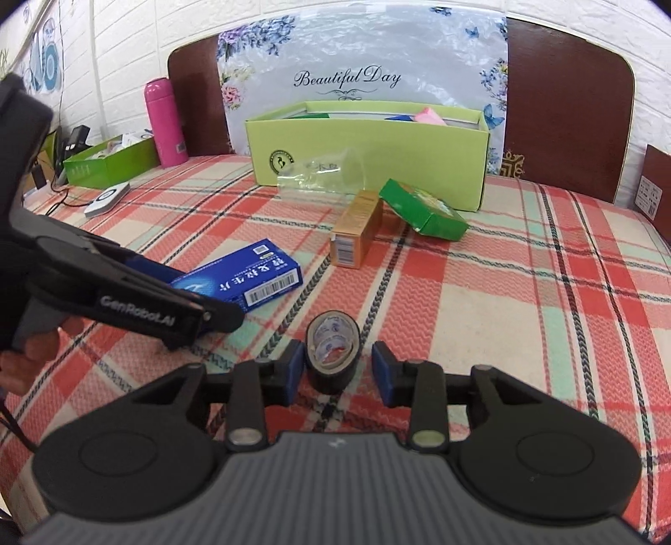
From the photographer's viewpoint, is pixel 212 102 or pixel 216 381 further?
pixel 212 102

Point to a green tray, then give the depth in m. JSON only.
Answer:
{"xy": [109, 162], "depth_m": 0.464}

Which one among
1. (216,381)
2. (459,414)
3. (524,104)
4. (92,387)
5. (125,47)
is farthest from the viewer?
(125,47)

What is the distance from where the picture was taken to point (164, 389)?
7.4 cm

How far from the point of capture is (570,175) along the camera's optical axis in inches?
13.92

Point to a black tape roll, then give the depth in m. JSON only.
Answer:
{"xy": [334, 352], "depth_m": 0.143}

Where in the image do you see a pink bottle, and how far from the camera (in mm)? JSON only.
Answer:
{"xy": [166, 122], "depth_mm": 512}

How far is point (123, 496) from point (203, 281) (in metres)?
0.185

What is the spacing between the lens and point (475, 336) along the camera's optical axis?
0.182 meters

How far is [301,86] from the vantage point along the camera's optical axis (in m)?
0.440

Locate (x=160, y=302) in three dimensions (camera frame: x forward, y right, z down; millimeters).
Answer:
(113, -72, 13)

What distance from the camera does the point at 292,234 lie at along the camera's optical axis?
29.0 centimetres

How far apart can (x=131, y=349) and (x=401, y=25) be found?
0.490 m

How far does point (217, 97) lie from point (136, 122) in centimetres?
33.8

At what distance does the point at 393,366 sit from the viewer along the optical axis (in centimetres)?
10.1

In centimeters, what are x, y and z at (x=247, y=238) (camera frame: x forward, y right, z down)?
(29.2, -8.6, -3.2)

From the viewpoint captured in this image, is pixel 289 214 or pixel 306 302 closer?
pixel 306 302

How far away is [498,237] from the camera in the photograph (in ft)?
0.883

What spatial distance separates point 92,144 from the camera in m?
0.754

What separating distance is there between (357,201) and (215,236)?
14.8 cm
